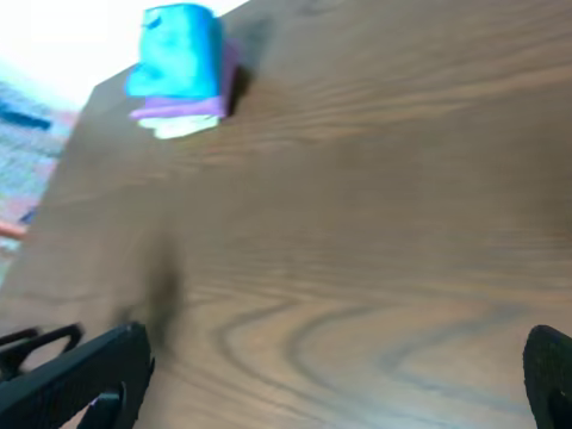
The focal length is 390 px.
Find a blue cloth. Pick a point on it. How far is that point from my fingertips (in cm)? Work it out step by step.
Where the fingertips would meet: at (331, 354), depth ≈ 9.5 cm
Blue cloth: at (178, 69), depth ≈ 50.5 cm
Forward = object depth − fingertip depth = 50.5 − 9.5 = 41.0 cm
Right of the fingertips ≈ -20.3 cm
Down from the fingertips ≈ -22.3 cm
Straight-line distance = √(forward² + right² + down²) = √(41.0² + (-20.3)² + (-22.3)²) = 50.9 cm
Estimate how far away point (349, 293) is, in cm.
33.6
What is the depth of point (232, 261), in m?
0.434
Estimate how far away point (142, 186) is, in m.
0.626
